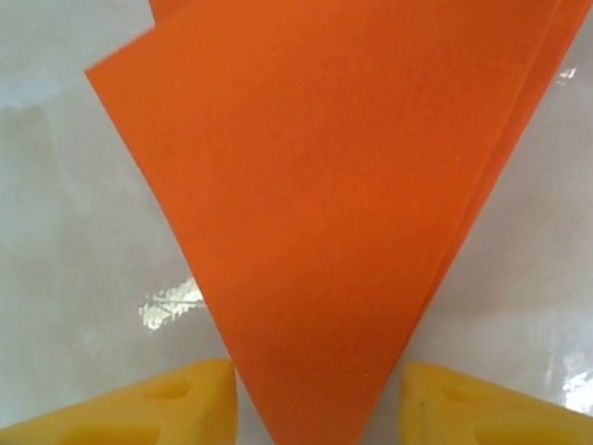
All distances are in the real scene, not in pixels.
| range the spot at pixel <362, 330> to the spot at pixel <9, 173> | 7.8cm |
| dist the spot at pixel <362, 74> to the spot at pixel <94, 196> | 6.1cm |
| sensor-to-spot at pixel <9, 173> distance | 12.2cm |
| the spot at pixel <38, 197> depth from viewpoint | 12.1cm |
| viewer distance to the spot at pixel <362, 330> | 10.1cm |
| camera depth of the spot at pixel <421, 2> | 8.5cm |
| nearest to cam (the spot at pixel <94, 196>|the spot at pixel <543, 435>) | the spot at pixel <543, 435> |
